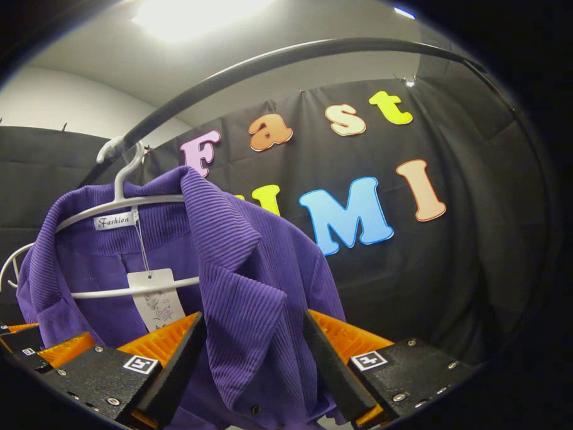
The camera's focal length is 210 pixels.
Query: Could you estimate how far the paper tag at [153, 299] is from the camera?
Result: 161 millimetres.
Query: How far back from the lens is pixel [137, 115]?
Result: 1347 millimetres.
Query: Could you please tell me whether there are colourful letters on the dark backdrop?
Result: Yes, there are.
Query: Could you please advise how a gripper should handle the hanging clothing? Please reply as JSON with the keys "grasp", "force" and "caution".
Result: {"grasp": "pinch a fold of the fabric", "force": "gentle but firm", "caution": "avoid pulling the tag or knocking it off the hanger"}
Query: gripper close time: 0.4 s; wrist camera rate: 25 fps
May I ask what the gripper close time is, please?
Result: 0.4 s
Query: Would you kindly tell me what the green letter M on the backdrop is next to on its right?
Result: The M is blue, not green; an orange letter I is to its right.
